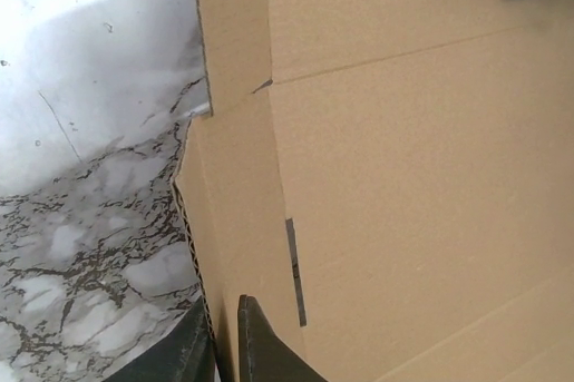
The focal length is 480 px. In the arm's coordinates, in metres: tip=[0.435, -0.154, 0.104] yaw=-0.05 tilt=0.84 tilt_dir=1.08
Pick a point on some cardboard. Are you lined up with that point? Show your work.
Cardboard: at (464, 128)
Going straight down, the gripper lands at: (154, 264)
Gap right in the image ≈ 0.175 m
Gap up in the image ≈ 0.069 m
Image right, in the arm's axes = (cos(yaw), sin(yaw)) = (cos(-0.05), sin(-0.05)) = (0.999, -0.050)
Image up, in the arm's axes = (-sin(yaw), cos(yaw)) = (0.050, 0.999)
Move = gap right × image right + gap up × image up = 0.175 × (0.999, -0.050) + 0.069 × (0.050, 0.999) = (0.178, 0.060) m
Goal = tip + move = (0.435, -0.154) + (0.178, 0.060) = (0.613, -0.094) m
Distance to move = √(0.178² + 0.060²) = 0.188 m
Lined up (within 0.02 m)? 0.188 ≥ 0.02, so no
